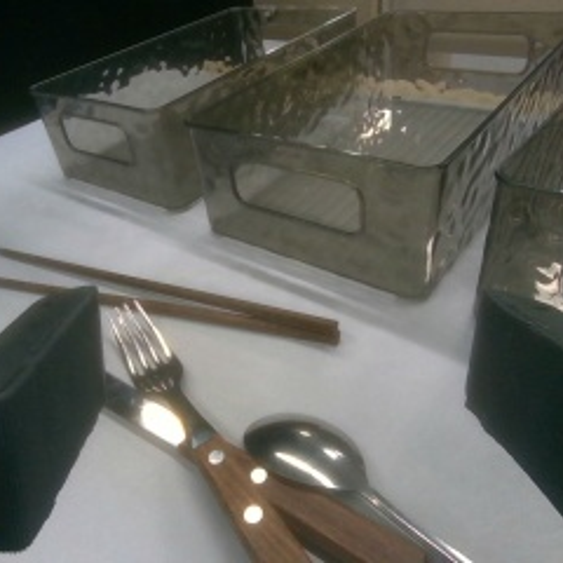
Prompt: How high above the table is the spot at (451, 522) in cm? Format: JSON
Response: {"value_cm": 0.0}

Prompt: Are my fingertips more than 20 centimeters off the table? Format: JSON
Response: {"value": false}

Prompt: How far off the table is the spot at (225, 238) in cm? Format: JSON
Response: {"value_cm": 0.0}

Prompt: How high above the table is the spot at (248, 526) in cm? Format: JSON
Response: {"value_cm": 2.3}

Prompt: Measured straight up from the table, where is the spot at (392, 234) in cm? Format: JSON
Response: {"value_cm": 4.0}

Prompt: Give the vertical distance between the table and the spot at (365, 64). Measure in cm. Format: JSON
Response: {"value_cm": 3.9}

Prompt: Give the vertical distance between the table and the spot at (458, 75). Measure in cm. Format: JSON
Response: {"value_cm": 2.4}

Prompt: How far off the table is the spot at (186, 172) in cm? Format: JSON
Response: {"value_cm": 2.6}

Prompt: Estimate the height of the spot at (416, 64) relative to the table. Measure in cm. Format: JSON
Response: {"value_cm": 3.2}

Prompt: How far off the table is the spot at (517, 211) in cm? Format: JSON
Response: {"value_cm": 6.7}

